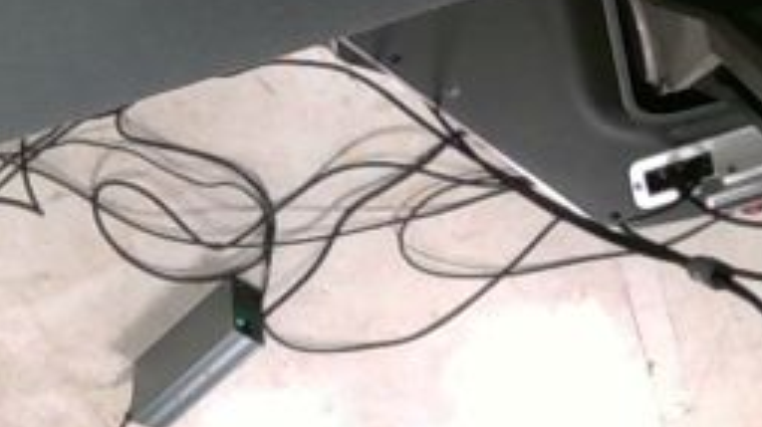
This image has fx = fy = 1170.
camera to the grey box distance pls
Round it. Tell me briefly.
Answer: Looks like 1.4 meters.
